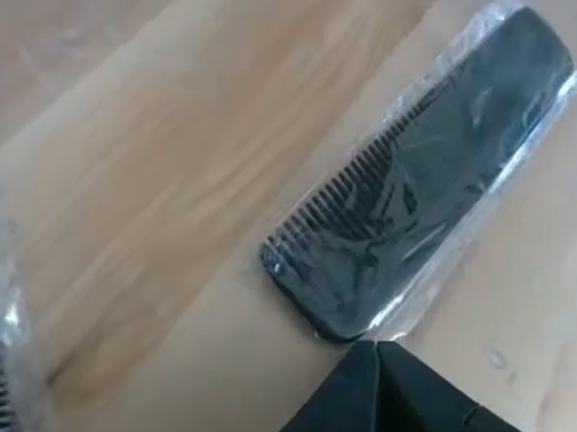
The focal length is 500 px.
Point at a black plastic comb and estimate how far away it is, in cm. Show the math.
Location: (432, 179)
Opposite edges: (380, 126), (474, 215)
Apparent size = √((474 - 380)² + (215 - 126)²) = 129 px
True size ≈ 3.5 cm
Depth = focal length · true size / apparent size = 500 · 3.5 / 129 = 13.6 cm
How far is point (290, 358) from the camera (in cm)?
11.5
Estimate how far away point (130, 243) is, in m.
0.11
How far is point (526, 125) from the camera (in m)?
0.15
